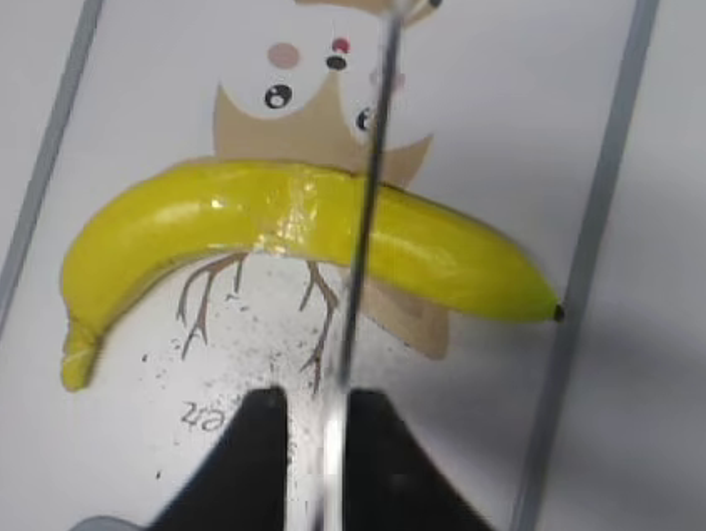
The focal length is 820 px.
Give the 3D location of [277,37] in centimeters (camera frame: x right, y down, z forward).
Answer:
(-3.0, -9.2, 32.5)

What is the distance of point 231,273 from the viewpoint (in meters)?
0.320

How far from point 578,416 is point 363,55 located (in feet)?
0.525

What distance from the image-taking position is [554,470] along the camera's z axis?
31.2 centimetres

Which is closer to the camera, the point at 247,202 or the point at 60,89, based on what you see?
the point at 247,202

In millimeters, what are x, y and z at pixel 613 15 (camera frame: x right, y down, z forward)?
(99, -96, 319)

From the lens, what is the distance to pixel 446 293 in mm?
287

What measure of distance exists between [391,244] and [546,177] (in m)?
0.073

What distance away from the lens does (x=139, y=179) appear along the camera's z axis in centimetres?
32.6

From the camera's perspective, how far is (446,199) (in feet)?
1.043

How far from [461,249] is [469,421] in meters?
0.069

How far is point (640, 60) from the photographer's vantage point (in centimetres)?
31.8

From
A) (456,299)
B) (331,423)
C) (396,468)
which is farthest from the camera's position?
(331,423)

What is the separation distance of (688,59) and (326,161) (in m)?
0.142

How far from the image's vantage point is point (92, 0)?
13.02 inches

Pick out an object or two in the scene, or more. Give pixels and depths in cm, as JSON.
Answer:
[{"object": "blade", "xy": [359, 257], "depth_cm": 29.0}]

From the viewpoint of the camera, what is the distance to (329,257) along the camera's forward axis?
0.294m

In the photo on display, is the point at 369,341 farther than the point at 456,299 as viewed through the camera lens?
Yes
